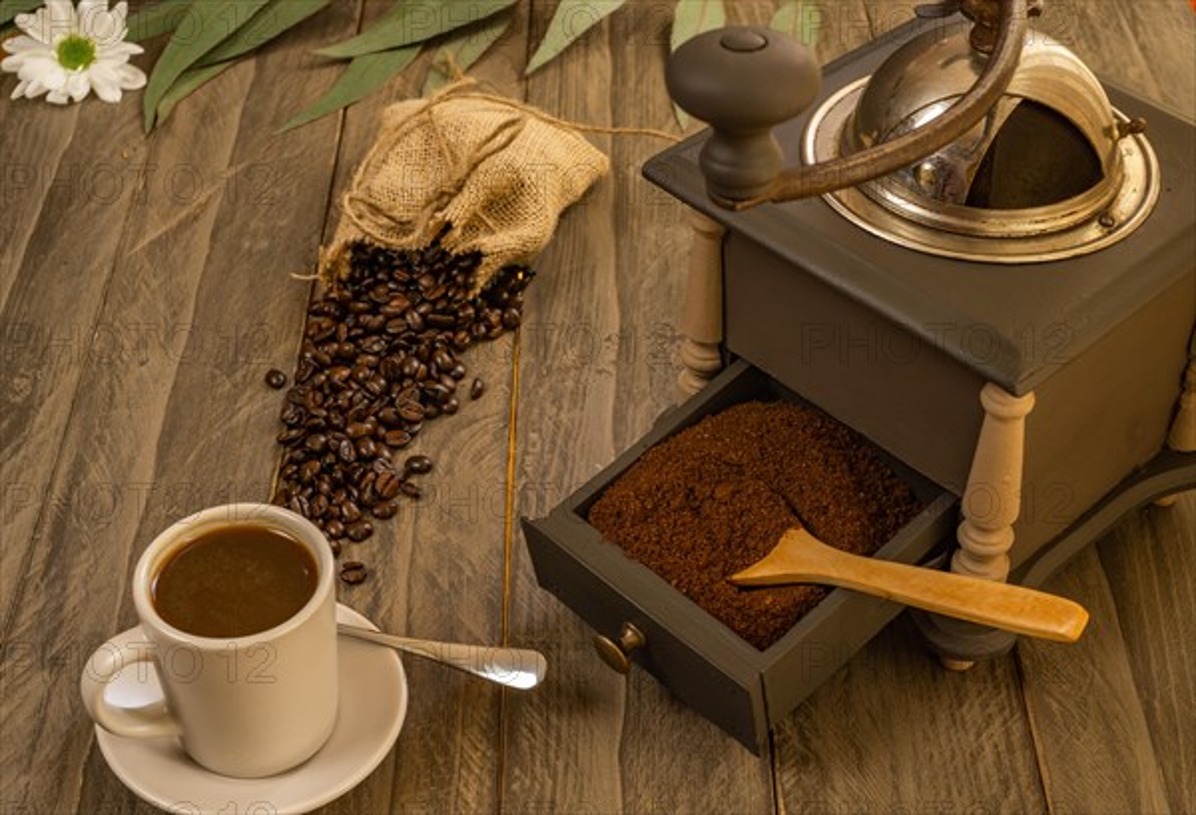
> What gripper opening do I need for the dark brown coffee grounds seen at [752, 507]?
98 mm
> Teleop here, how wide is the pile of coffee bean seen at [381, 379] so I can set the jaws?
62 mm
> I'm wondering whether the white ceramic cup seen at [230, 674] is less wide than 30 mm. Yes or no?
no
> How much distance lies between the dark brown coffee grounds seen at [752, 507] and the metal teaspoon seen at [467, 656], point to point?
105 mm
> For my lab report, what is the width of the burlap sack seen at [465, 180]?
105 mm
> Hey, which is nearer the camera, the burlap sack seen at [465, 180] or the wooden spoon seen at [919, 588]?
the wooden spoon
